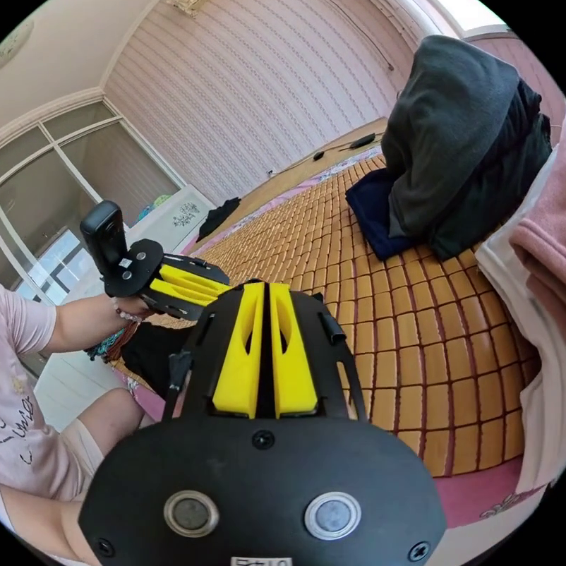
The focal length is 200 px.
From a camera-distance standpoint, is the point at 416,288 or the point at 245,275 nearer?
the point at 416,288

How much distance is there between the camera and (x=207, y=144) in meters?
1.604

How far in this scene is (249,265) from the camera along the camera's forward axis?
0.557 metres

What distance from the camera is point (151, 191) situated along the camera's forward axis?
197.2 centimetres

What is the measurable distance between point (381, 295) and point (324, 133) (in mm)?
1732

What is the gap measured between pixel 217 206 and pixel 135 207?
3.685 feet

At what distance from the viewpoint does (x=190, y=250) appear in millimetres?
1454

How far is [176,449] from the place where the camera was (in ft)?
0.121

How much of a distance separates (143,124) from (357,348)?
8.848 feet

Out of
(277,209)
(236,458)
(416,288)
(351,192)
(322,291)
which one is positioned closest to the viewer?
(236,458)

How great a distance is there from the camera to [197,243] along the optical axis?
1525 mm

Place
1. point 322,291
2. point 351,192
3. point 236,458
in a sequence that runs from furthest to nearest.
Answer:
point 351,192, point 322,291, point 236,458

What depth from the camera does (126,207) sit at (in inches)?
74.72

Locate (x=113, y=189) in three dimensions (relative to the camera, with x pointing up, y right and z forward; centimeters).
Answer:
(120.6, -210.8, 177.9)

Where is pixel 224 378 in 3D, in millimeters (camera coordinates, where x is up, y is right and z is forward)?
(-34, -20, 63)

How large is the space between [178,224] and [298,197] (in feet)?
4.854

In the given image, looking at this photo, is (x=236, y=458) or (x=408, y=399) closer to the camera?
(x=236, y=458)

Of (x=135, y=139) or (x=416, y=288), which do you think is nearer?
(x=416, y=288)

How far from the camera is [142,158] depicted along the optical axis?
1.683 m

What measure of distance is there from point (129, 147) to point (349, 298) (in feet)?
9.109

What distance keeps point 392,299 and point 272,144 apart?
1844mm

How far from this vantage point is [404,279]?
229 mm

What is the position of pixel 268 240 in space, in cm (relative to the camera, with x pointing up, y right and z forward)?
(13.3, -4.4, 60.9)
